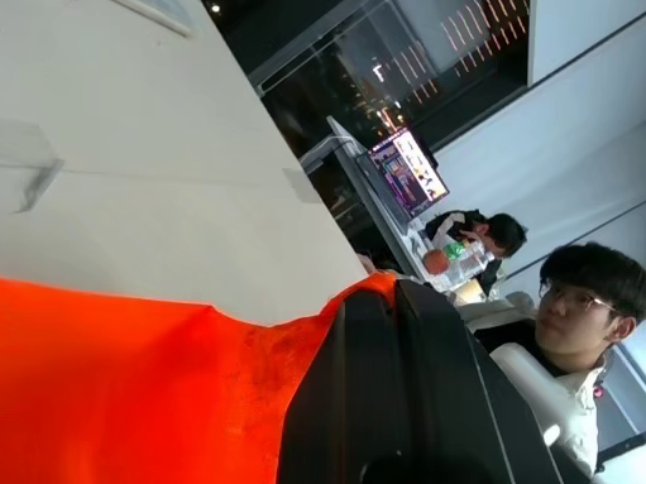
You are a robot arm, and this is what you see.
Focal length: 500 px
<question>Estimate depth: the person at column 577, row 316. [inches]</question>
<answer>36.7 inches</answer>
<question>From where the camera sits, does pixel column 34, row 138 lie nearer than pixel column 593, row 358? Reply YES or NO.</question>
<answer>YES</answer>
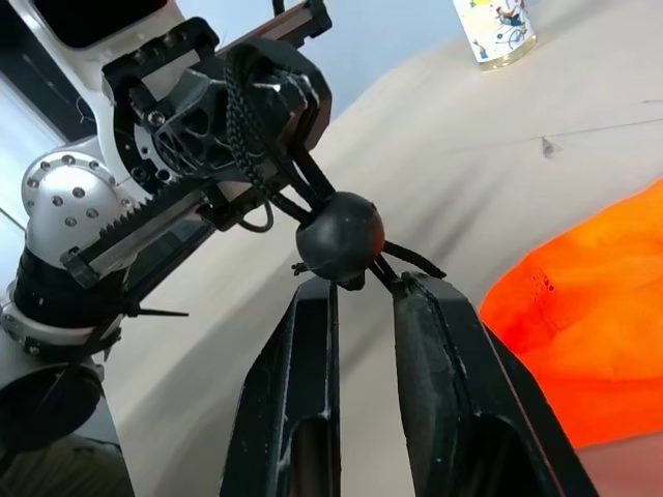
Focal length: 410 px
<question>Estimate depth: the round black stopper bead at column 341, row 238. [inches]</question>
<answer>3.5 inches</answer>
<question>From where the camera sits, does pixel column 569, row 120 lie nearer than pixel column 633, row 311? Reply YES or NO.</question>
<answer>NO</answer>
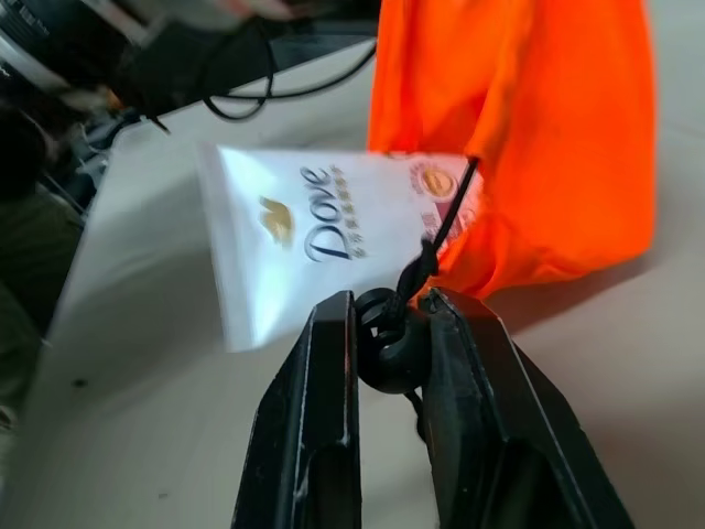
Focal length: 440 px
<question>Estimate depth: the tube at column 317, row 226. [inches]</question>
<answer>4.9 inches</answer>
<question>From where the camera sits, does pixel column 335, row 236 lie nearer than pixel column 564, row 408? Reply YES or NO.</question>
<answer>NO</answer>
